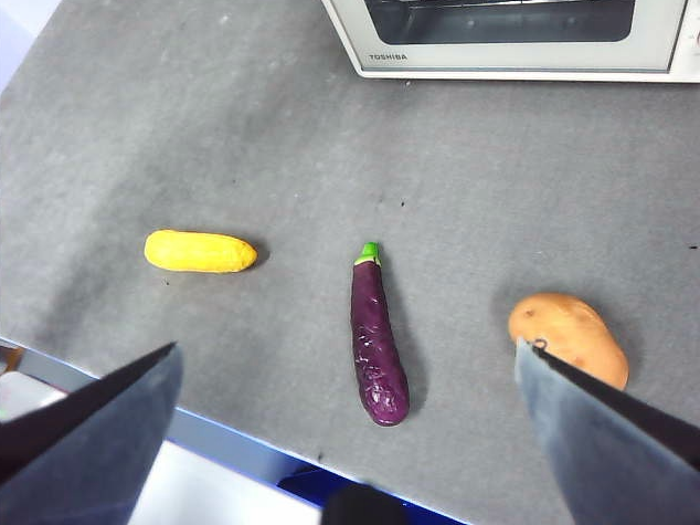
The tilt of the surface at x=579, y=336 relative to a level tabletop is 7 deg.
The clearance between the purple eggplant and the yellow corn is 11.1 cm.
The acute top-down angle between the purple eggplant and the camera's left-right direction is 79 deg.
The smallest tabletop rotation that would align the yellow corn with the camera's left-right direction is 10 deg.
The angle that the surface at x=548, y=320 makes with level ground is 15 deg.
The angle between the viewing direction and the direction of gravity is 30 deg.
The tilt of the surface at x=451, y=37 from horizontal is 87 deg.
